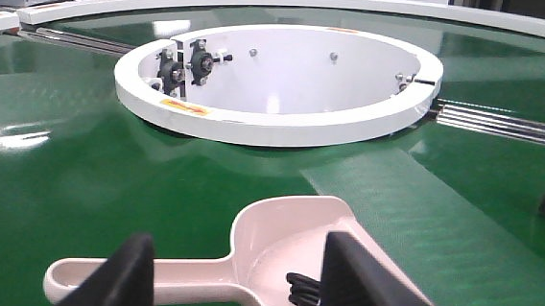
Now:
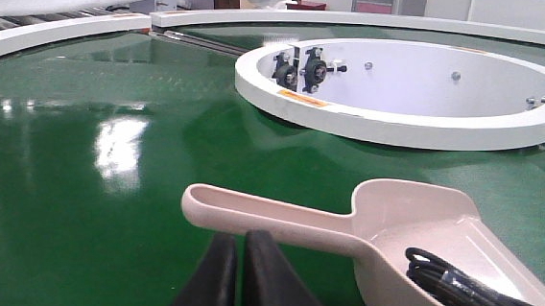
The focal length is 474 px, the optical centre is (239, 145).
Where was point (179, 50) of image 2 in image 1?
[54, 51]
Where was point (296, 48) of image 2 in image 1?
[179, 42]
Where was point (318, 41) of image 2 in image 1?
[201, 32]
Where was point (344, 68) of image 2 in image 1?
[230, 57]
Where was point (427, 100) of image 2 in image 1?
[311, 81]
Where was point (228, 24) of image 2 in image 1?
[107, 14]
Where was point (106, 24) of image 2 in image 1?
out of view
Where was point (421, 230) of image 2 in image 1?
[304, 240]
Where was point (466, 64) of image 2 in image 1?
[342, 45]
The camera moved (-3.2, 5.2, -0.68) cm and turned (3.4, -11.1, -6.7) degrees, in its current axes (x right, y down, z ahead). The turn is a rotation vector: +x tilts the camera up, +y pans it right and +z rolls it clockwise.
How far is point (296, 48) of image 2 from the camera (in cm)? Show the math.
In image 1: (179, 42)
Lens distortion: small
With the camera's turn undone = (179, 42) rotated by (-3.4, 11.1, 6.7) degrees = (282, 71)
Parallax in y = 71 − 48 = 23 px
Pixels from centre = 71 − 145 = -74 px
Depth = (focal length × move down − pixels from centre × move ahead) ÷ parallax = (474 × 5.2 − (-74) × (-0.68)) ÷ 23 = (2464.8 − 50.32) ÷ 23 = 2414.48 ÷ 23 = 105.0 cm
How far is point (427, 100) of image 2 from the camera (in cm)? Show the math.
In image 1: (311, 81)
Lens distortion: small
With the camera's turn undone = (311, 81) rotated by (-3.4, 11.1, 6.7) degrees = (414, 122)
Parallax in y = 122 − 100 = 22 px
Pixels from centre = 122 − 145 = -23 px
Depth = (focal length × move down − pixels from centre × move ahead) ÷ parallax = (474 × 5.2 − (-23) × (-0.68)) ÷ 22 = (2464.8 − 15.64) ÷ 22 = 2449.16 ÷ 22 = 111.3 cm
